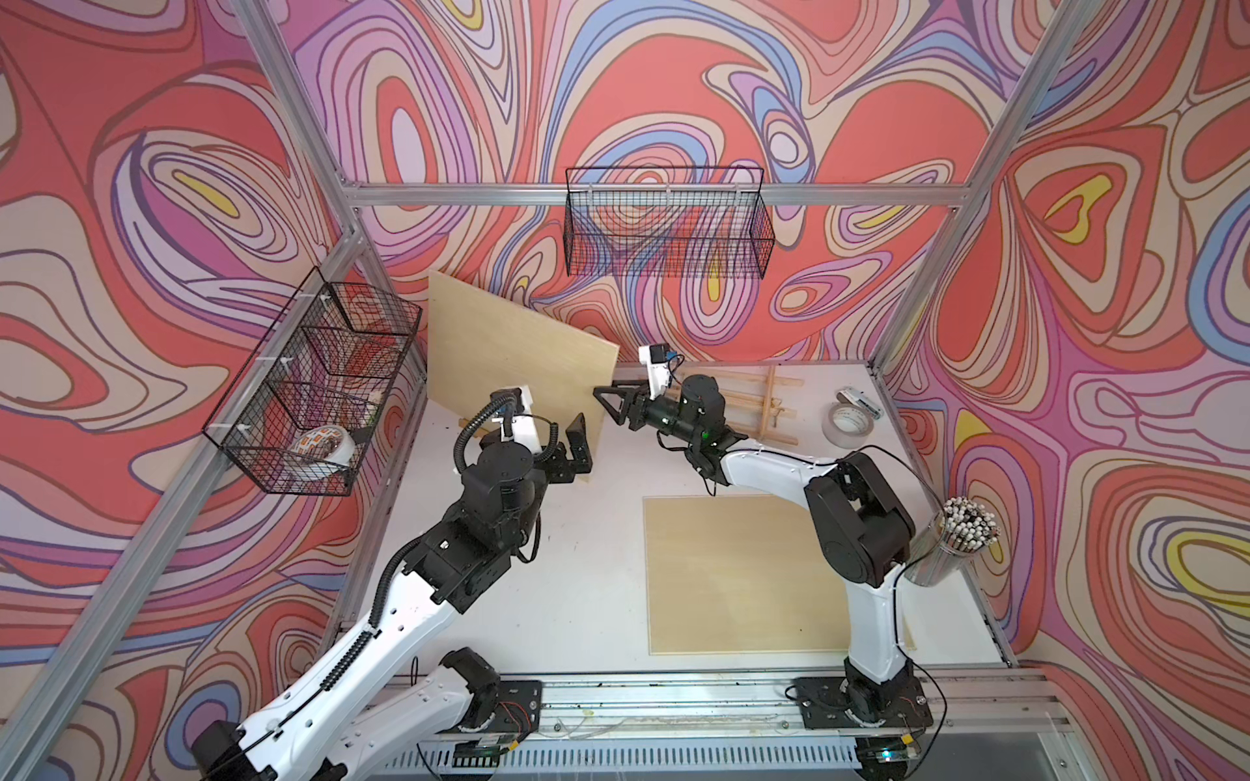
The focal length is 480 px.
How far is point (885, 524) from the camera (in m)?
0.55
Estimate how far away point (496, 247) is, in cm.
101.7
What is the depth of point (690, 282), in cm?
109.4
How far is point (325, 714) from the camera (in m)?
0.40
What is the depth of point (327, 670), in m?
0.42
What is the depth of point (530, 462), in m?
0.50
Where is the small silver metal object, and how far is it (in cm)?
(851, 396), 112.8 cm
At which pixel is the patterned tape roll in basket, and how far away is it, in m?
(335, 444), 0.727 m
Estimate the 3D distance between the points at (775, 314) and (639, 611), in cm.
74.8
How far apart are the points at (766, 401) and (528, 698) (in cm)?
75.5
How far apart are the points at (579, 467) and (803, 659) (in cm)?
53.8
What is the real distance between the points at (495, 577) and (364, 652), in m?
0.13
